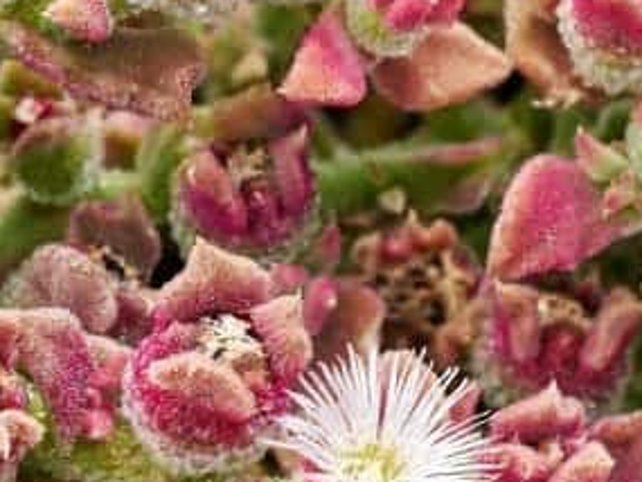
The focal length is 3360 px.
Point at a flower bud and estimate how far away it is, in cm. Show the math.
Location: (215, 363)
Endpoints: (176, 471), (251, 262)
Apparent size = √((251 − 176)² + (471 − 262)²) = 222 px
Physical size ≈ 1.8 cm
Distance = focal length × physical size ÷ apparent size = 3360 × 1.8 ÷ 222 = 27.2 cm
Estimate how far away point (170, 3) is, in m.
0.274
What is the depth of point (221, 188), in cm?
29.0
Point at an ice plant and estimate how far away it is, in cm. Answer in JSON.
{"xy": [377, 462], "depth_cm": 26.4}
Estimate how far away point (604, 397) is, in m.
0.298
